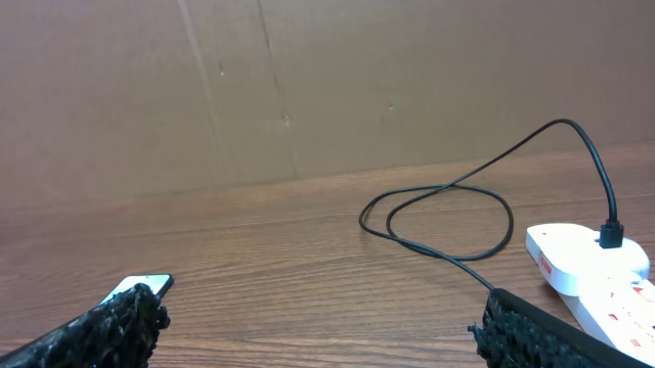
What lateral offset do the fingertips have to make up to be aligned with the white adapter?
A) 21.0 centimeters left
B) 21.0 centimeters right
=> B)
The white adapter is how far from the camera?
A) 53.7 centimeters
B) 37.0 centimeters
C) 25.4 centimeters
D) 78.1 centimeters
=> C)
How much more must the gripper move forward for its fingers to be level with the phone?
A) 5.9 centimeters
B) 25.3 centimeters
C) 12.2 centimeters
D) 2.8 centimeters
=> B)
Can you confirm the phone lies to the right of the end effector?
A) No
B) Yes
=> A)
